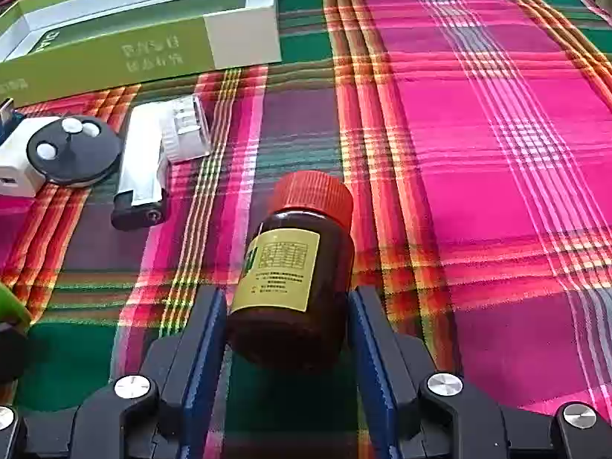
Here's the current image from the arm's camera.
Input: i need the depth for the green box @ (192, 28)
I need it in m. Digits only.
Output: 0.235
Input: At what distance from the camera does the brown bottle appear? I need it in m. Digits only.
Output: 0.106
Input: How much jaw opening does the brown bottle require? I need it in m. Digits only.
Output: 0.029
